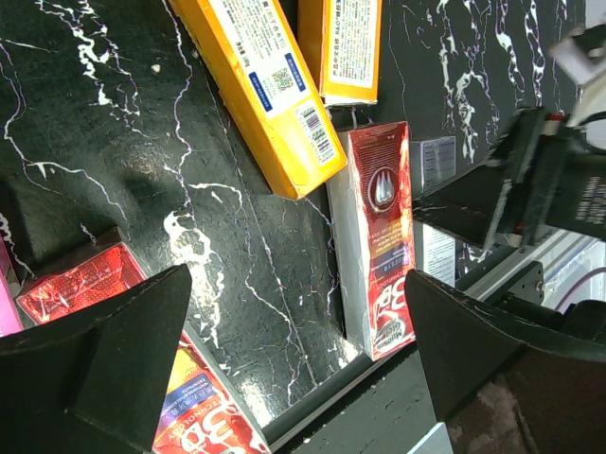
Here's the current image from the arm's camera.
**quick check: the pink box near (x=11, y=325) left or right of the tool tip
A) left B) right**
A)

